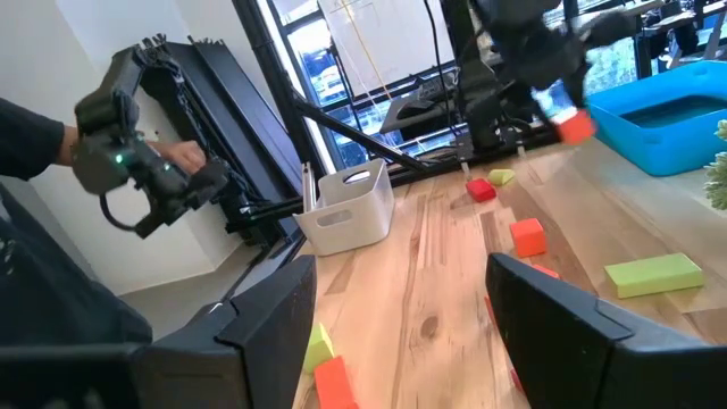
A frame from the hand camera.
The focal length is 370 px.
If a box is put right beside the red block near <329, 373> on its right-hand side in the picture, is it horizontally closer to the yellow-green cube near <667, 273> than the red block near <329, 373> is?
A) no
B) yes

B) yes

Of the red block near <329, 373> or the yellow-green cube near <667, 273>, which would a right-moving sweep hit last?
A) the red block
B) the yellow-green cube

B) the yellow-green cube

